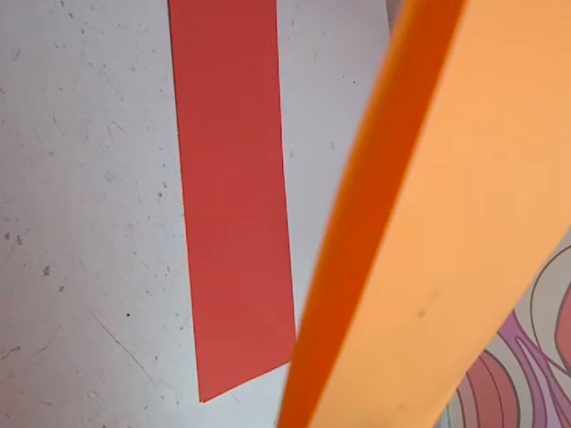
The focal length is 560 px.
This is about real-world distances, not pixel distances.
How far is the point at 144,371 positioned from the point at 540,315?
578 millimetres

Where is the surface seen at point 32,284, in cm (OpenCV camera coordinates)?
(-9.5, 2.6, 22.7)

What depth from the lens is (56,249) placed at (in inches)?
9.34

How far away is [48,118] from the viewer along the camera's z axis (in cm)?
24.0

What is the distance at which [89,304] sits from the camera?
0.248m

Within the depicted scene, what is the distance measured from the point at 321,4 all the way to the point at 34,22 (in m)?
0.297

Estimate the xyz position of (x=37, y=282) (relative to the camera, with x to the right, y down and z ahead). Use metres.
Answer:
(-0.094, 0.026, 0.228)

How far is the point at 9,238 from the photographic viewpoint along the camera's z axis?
22.1 centimetres

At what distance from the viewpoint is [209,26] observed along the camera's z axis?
34.2 centimetres

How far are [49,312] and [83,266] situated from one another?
0.078ft

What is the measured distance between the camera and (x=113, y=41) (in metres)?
0.276

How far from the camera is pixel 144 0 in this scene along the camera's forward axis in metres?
0.298

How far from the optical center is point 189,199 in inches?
12.30

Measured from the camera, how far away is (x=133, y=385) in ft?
0.866

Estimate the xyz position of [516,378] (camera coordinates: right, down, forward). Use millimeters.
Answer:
(315, 209, 713)

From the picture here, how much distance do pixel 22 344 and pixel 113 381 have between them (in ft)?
0.158
